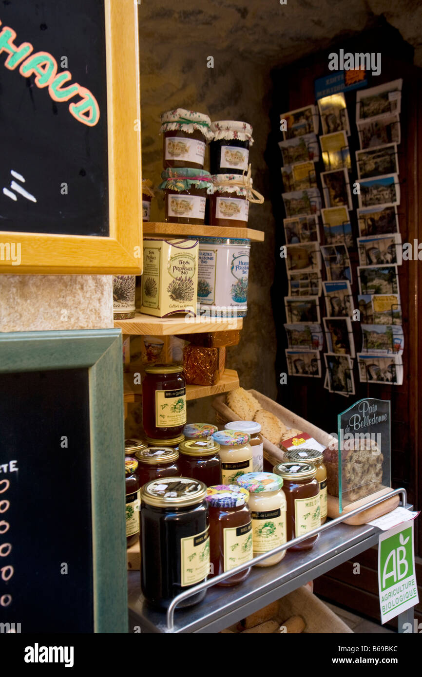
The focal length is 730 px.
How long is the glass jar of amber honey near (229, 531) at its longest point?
12.6 centimetres
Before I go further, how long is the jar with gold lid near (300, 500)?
12.5 centimetres
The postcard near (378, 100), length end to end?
11.4 centimetres
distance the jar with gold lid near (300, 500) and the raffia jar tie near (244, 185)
54.0 centimetres
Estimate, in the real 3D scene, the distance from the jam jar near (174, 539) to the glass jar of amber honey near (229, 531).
9.2 centimetres
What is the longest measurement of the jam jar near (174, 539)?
15.4 centimetres
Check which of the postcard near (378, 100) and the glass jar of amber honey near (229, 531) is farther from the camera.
The postcard
